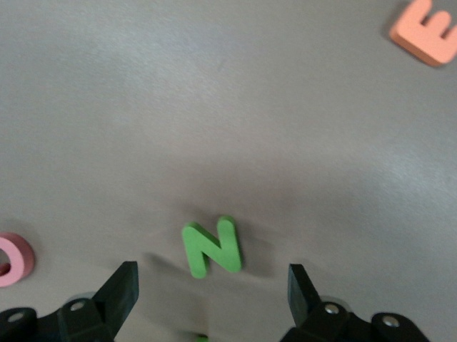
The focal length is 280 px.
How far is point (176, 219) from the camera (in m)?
0.161
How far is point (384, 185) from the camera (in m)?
0.154
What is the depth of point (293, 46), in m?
0.144
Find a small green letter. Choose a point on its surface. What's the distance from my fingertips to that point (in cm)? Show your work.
Where the fingertips would meet: pixel (213, 278), depth ≈ 16.4 cm
Small green letter: pixel (202, 245), depth ≈ 15.8 cm
Forward = object depth − fingertip depth = 15.8 − 16.4 = -0.6 cm
Right of the fingertips ≈ -0.6 cm
Down from the fingertips ≈ -2.2 cm
Straight-line distance = √(forward² + right² + down²) = √((-0.6)² + (-0.6)² + (-2.2)²) = 2.4 cm
